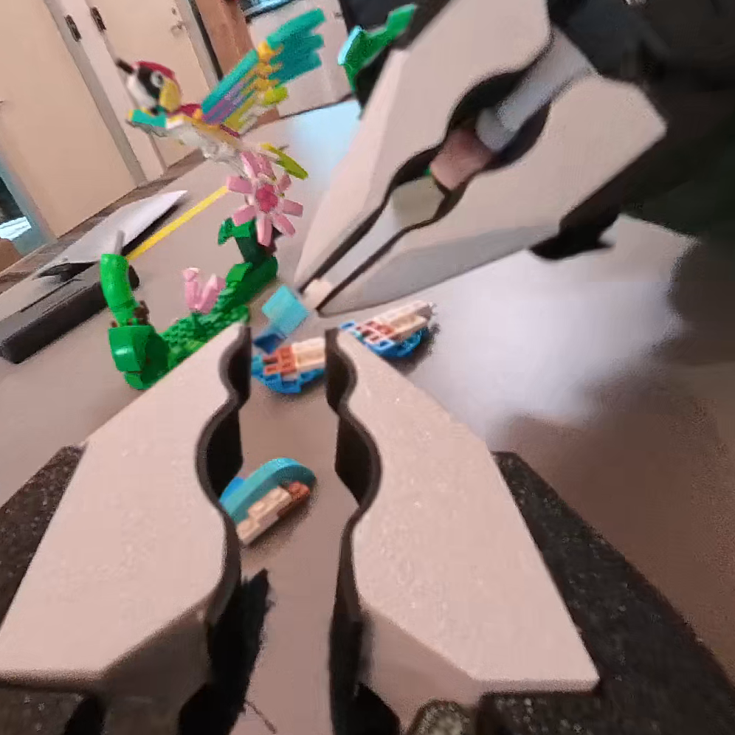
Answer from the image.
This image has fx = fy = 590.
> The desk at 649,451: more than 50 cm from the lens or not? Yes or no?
no
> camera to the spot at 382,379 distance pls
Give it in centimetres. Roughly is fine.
Close to 11 cm.
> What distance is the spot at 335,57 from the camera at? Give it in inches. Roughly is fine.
The spot at 335,57 sits about 173 in away.
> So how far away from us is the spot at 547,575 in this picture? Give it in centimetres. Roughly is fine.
Maybe 8 cm.
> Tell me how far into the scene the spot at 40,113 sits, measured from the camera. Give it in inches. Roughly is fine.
Roughly 152 in from the viewpoint.
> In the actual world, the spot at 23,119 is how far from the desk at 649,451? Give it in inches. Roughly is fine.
I get 182 in.
